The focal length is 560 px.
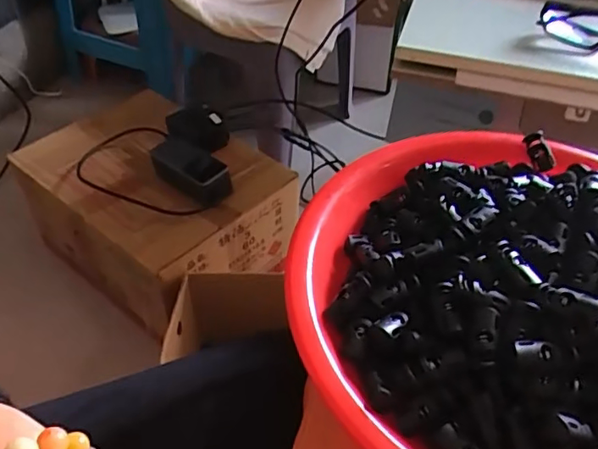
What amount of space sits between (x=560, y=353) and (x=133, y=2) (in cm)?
131.6

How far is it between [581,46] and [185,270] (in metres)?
0.52

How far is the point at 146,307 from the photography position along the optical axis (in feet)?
2.60

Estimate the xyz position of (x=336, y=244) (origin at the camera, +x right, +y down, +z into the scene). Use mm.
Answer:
(22, 12, 330)

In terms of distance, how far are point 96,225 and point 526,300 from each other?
651 mm

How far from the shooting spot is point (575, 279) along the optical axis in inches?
10.38

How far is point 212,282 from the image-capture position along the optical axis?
736mm

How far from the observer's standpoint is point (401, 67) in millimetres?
512

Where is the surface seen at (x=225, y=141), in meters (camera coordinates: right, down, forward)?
(-0.121, -0.137, 0.917)

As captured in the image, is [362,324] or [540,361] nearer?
[540,361]

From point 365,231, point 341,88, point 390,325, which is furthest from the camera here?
point 341,88

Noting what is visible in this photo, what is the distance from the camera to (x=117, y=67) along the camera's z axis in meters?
1.29

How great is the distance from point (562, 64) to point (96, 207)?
61.8 cm

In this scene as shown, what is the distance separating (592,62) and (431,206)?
290 mm

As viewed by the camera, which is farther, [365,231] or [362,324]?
[365,231]

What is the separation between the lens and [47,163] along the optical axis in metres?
0.89

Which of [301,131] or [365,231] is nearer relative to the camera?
[365,231]

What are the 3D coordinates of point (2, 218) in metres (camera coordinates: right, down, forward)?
(-0.599, -0.011, 1.124)

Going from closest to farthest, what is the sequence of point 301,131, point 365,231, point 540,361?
point 540,361 → point 365,231 → point 301,131

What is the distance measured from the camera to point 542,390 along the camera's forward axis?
0.24 m

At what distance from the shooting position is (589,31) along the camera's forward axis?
0.51 metres

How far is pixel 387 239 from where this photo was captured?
319 mm

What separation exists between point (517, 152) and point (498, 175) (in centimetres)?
5.2
